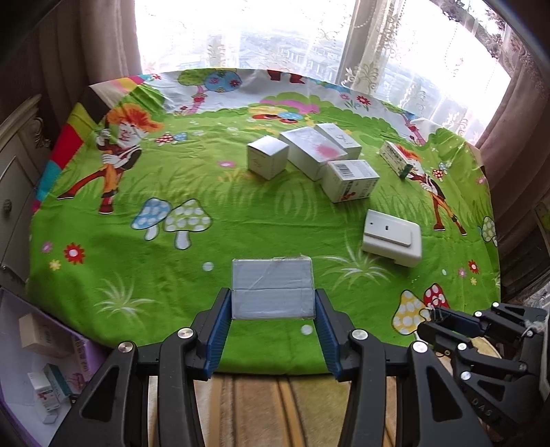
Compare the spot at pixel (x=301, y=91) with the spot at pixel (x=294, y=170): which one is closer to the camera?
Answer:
the spot at pixel (x=294, y=170)
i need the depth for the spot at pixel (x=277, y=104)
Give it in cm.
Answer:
approximately 44.2 centimetres
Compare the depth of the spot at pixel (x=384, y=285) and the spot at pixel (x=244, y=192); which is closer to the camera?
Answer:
the spot at pixel (x=384, y=285)
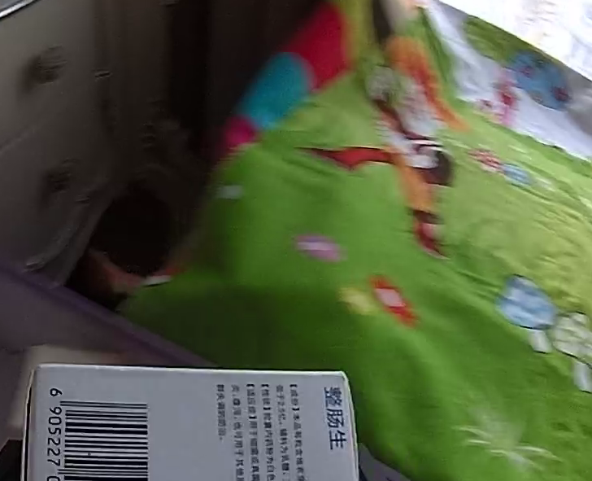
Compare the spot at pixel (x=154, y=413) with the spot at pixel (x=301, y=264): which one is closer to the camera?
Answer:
the spot at pixel (x=154, y=413)
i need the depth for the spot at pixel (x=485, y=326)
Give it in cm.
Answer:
approximately 29.0 centimetres
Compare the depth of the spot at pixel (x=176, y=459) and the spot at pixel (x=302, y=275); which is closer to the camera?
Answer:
the spot at pixel (x=176, y=459)
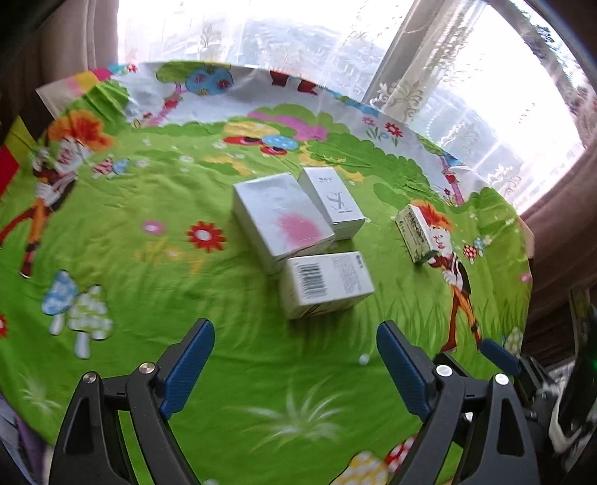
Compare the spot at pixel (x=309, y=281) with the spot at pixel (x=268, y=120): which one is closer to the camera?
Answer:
the spot at pixel (x=309, y=281)
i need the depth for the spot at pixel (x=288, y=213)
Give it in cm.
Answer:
approximately 20.6 centimetres
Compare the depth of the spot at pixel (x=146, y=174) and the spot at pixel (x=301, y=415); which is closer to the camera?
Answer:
the spot at pixel (x=301, y=415)
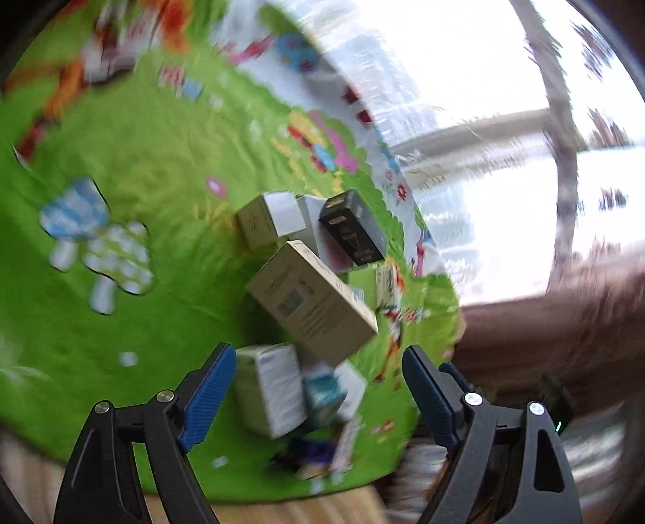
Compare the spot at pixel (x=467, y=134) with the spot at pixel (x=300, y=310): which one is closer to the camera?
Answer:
the spot at pixel (x=300, y=310)
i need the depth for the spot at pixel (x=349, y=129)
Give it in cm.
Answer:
approximately 42.9 centimetres
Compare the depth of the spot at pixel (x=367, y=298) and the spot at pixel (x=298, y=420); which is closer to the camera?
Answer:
the spot at pixel (x=298, y=420)
